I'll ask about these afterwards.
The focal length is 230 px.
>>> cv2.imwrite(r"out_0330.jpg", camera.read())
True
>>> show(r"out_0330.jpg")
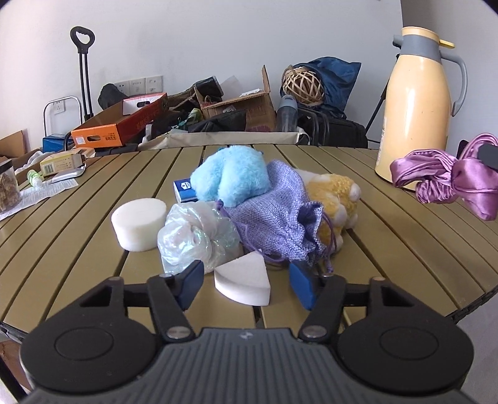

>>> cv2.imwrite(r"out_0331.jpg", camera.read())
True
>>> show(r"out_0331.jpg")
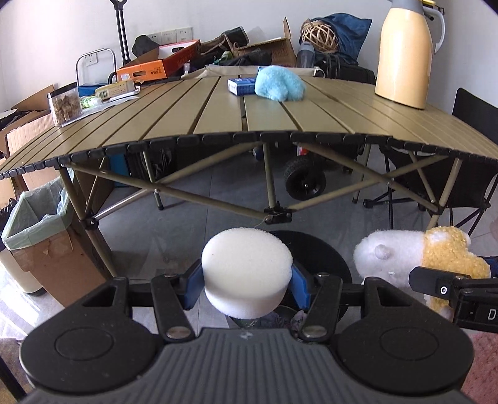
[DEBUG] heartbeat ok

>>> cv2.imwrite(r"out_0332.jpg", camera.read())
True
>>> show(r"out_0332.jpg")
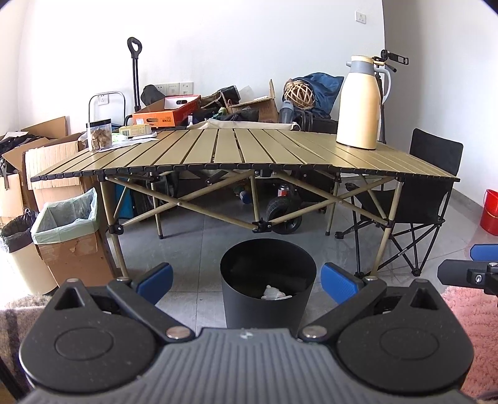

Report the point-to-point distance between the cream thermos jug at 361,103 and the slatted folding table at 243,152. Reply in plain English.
I'd say 42.9 centimetres.

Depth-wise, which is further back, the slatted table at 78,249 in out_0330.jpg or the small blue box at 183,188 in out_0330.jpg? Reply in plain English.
Probably the small blue box.

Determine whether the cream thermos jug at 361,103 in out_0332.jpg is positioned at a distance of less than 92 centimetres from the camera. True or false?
True

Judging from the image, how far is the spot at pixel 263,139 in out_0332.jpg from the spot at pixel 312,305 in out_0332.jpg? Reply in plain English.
Roughly 57.5 centimetres in a straight line.

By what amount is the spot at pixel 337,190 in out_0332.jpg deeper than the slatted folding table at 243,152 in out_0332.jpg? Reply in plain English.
My estimate is 50.3 centimetres.

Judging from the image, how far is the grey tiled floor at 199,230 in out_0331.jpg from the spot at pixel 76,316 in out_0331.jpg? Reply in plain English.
Estimated: 78.8 centimetres.

